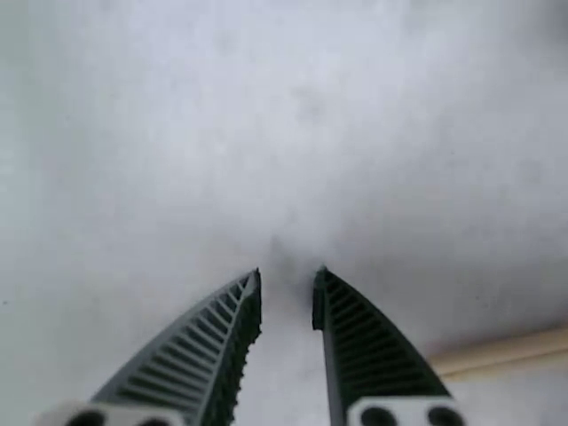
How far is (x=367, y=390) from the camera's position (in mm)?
86

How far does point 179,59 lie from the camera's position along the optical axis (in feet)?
0.442

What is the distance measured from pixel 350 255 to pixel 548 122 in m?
0.075

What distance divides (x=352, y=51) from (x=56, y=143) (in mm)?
108

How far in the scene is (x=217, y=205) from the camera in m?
0.142

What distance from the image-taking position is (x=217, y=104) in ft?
0.442

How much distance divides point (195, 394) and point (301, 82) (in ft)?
0.318

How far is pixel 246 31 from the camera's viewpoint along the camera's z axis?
0.432 feet

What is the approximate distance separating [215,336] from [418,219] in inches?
3.04

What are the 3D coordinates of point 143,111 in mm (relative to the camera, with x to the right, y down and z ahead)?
(-48, -35, 139)

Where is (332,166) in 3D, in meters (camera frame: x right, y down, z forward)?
(0.017, -0.016, 0.136)

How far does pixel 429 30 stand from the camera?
126mm

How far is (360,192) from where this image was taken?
0.446 ft

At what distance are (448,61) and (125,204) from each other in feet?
0.392

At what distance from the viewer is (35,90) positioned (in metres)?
0.142

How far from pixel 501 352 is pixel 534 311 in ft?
0.058

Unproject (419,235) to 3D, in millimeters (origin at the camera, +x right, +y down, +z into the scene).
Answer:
(46, 8, 136)

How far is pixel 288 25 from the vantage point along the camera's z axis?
13.0cm
